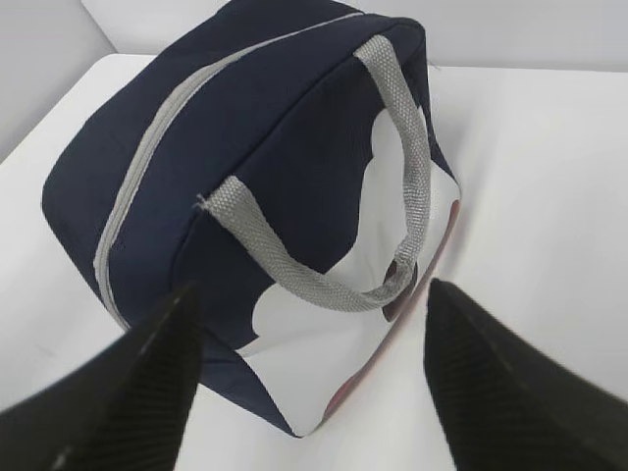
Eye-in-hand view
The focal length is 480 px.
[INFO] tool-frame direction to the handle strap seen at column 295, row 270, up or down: Down.
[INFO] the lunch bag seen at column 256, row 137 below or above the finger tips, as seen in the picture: Above.
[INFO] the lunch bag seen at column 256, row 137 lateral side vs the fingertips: Left.
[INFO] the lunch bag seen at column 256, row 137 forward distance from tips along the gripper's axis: 4.4 in.
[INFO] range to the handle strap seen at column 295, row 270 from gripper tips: 4.7 in.
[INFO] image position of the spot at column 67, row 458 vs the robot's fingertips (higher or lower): Lower.
